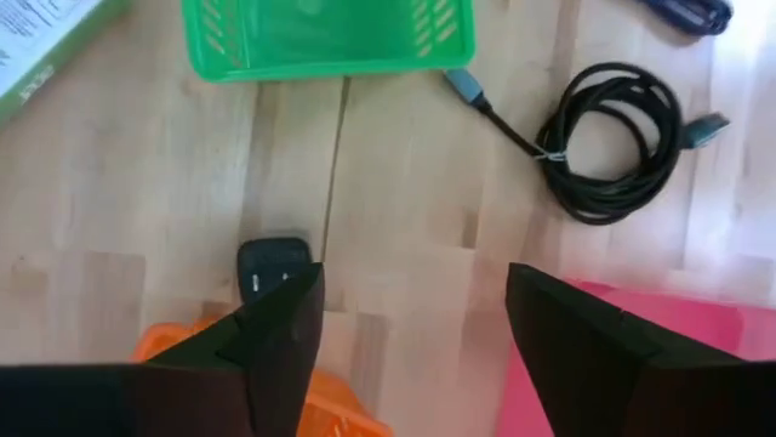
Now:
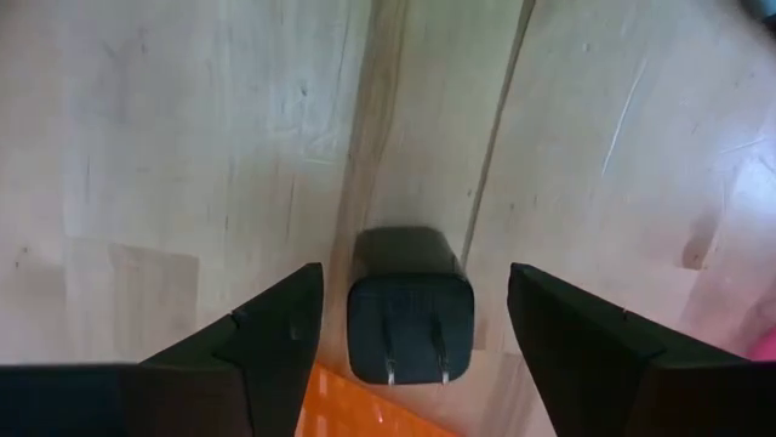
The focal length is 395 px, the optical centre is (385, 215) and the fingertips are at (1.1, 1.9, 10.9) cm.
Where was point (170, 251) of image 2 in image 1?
[126, 253]
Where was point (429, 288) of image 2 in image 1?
[284, 248]
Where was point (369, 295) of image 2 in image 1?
[249, 253]
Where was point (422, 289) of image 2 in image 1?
[280, 248]
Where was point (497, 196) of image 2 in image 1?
[340, 208]
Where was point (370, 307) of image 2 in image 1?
[250, 260]
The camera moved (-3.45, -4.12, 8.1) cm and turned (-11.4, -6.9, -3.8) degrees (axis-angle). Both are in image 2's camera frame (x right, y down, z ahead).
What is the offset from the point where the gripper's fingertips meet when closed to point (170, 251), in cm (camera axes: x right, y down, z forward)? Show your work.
In image 1: (126, 253)
Lens distortion: small
Corrected for the turn = (126, 253) rotated by (11.4, 6.9, 3.8) degrees = (189, 159)
Shift in y = 159 - 251 = -92 px
Pixels from centre = 159 - 215 = -56 px
Depth = (focal length × move down - pixels from centre × move ahead) / shift = (395 × (-4.12) - (-56) × 8.1) / (-92) = (-1627.4 - (-453.6)) / (-92) = -1173.8 / (-92) = 12.8 cm
Right of the camera = (x - centre x) × depth / focal length = (170 - 385) × 12.8 / 395 = -7.0 cm
Down from the camera = (y - centre y) × depth / focal length = (251 - 215) × 12.8 / 395 = 1.2 cm
Offset = (right, down, depth) - fingertips = (-7.0, 1.2, 12.8) - (1.1, 1.9, 10.9) = (-8.1, -0.7, 1.9) cm
Would closing now pinch that exact spot? no
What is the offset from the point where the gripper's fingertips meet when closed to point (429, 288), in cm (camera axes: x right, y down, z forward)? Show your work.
In image 1: (284, 248)
Lens distortion: small
Corrected for the turn = (284, 248) rotated by (11.4, 6.9, 3.8) degrees = (334, 164)
Shift in y = 164 - 288 = -124 px
Pixels from centre = 164 - 215 = -51 px
Depth = (focal length × move down - pixels from centre × move ahead) / shift = (395 × (-4.12) - (-51) × 8.1) / (-124) = (-1627.4 - (-413.1)) / (-124) = -1214.3 / (-124) = 9.8 cm
Right of the camera = (x - centre x) × depth / focal length = (429 - 385) × 9.8 / 395 = 1.1 cm
Down from the camera = (y - centre y) × depth / focal length = (288 - 215) × 9.8 / 395 = 1.8 cm
Offset = (right, down, depth) - fingertips = (1.1, 1.8, 9.8) - (1.1, 1.9, 10.9) = (0.0, -0.1, -1.1) cm
Would closing now pinch that exact spot? yes
